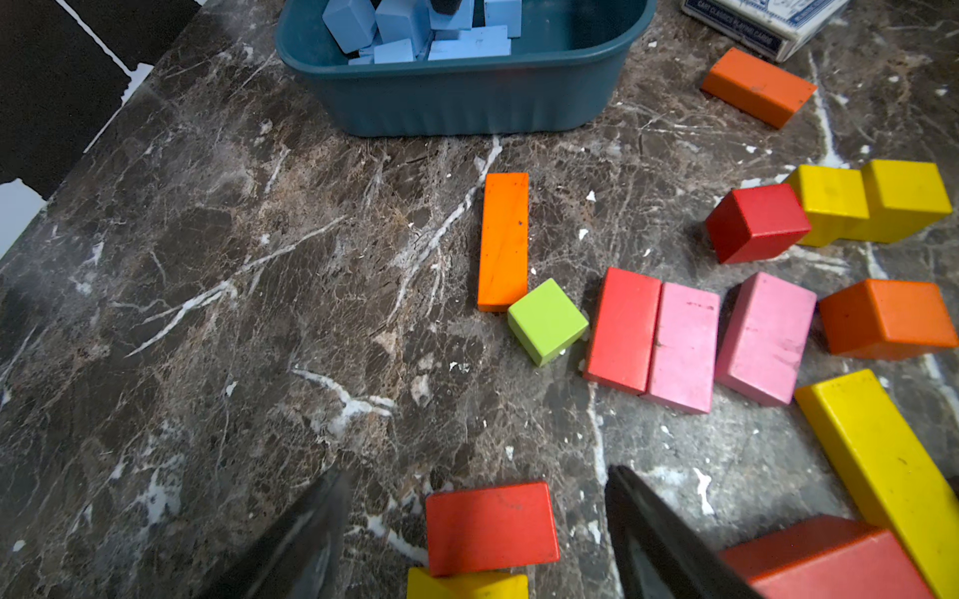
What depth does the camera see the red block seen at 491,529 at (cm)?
15.5 cm.
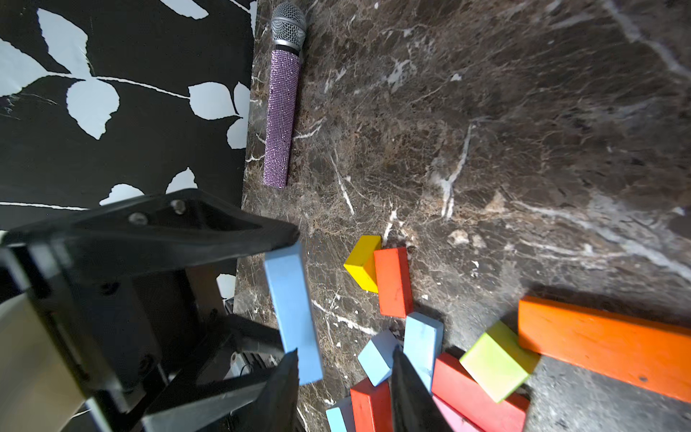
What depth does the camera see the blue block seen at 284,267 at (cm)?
9.6 cm.
